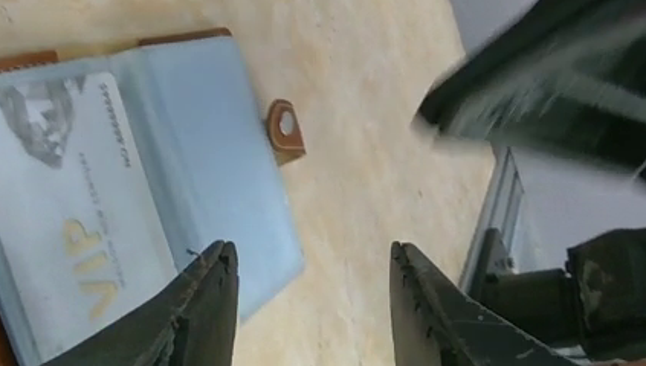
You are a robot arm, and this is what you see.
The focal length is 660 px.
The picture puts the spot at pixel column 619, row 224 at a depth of 0.815 meters.
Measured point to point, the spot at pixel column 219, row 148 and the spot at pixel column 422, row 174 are 0.280 meters apart.
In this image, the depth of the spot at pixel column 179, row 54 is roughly 0.217 meters.
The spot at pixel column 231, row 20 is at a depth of 0.281 meters.
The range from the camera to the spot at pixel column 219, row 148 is 0.224 meters.
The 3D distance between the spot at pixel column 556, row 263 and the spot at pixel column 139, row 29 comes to 0.750 meters.
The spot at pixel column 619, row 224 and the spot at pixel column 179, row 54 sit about 0.731 meters from each other.
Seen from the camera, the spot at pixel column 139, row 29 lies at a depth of 0.224 meters.
